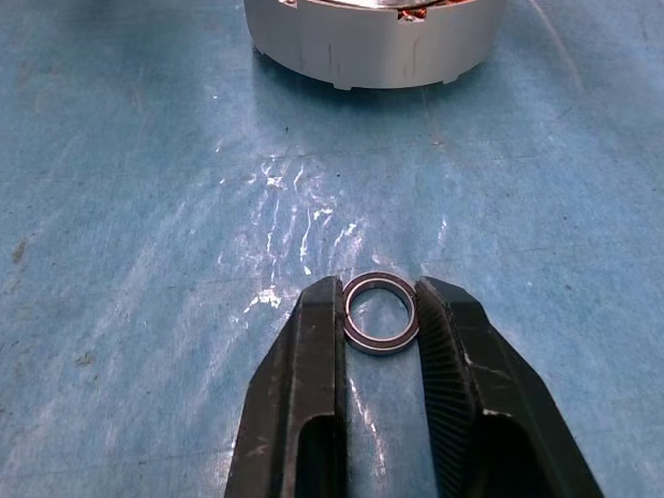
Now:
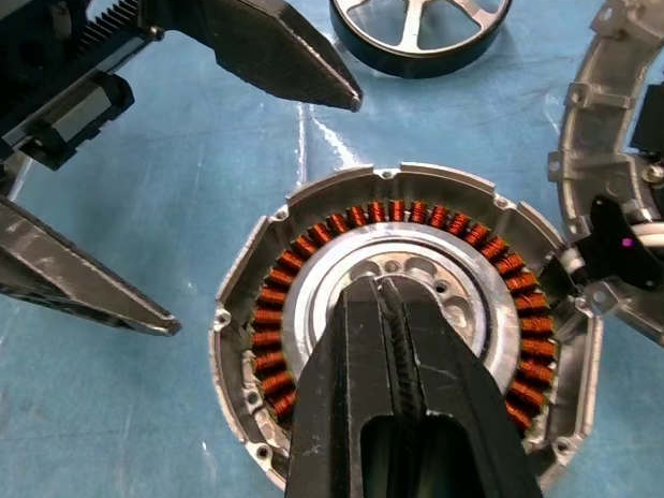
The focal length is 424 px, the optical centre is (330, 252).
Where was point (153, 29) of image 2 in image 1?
out of view
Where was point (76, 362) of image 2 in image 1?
[78, 61]
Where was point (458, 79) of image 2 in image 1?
out of view
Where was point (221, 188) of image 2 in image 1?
out of view
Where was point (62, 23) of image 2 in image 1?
out of view
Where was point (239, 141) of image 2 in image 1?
out of view
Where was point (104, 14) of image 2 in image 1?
out of view
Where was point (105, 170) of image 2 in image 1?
out of view
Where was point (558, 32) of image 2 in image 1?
out of view
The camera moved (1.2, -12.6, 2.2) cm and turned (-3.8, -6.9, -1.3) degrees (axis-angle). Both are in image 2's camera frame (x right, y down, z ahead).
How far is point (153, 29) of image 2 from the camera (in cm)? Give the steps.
Match in image 1: out of view, so can't triangulate
Depth by eye: about 12.0 cm
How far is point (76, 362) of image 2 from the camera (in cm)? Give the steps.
Match in image 1: (78, 61)
Lens distortion: small
Without the rotation = (78, 61) rotated by (3.8, 6.9, 1.3) degrees = (141, 34)
Disparity in y = 34 - 362 = -328 px
Pixels from centre = 34 - 252 = -218 px
Depth = (focal length * move down - pixels from centre * move ahead) / disparity = (424 * (-12.6) - (-218) * 2.2) / (-328) = (-5342.4 - (-479.6)) / (-328) = -4862.8 / (-328) = 14.8 cm
